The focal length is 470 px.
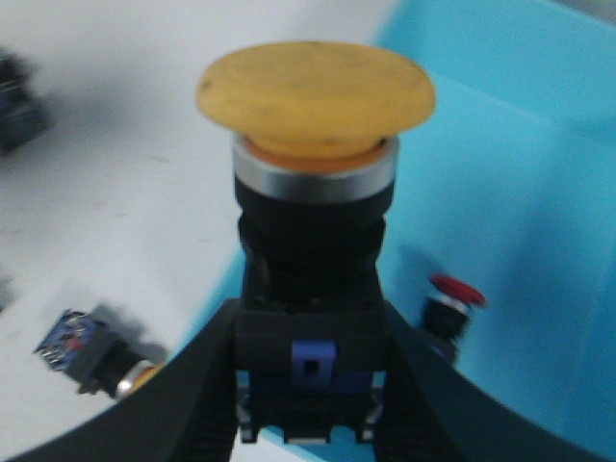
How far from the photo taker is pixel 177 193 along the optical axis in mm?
376

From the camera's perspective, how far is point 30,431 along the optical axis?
1.043 feet

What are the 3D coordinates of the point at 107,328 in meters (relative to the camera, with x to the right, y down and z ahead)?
(-0.131, 0.072, 0.316)

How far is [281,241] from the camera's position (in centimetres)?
8.6

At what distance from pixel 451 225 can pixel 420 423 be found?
32.7 cm

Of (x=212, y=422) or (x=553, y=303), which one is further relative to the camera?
(x=553, y=303)

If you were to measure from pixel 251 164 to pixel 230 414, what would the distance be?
0.143 feet

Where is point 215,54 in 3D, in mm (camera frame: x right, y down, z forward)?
(-79, -145, 418)

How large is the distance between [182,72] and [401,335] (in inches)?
14.66

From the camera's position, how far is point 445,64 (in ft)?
1.329

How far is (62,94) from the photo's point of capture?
0.399m

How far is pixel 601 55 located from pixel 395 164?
32.3 centimetres

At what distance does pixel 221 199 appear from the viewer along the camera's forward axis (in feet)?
1.234

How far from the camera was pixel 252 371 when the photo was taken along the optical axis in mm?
92

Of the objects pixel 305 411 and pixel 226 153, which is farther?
pixel 226 153

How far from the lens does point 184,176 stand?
381 mm

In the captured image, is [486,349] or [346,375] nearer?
[346,375]

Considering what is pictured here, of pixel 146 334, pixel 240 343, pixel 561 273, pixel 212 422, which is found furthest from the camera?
pixel 561 273

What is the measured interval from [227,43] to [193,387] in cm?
39.6

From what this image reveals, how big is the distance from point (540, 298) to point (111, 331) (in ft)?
1.014

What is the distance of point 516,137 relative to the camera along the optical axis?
1.330 ft

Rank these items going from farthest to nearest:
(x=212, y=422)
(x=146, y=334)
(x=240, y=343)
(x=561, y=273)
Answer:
(x=561, y=273) → (x=146, y=334) → (x=240, y=343) → (x=212, y=422)

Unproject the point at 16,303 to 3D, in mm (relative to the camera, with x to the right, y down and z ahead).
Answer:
(-207, 60, 343)
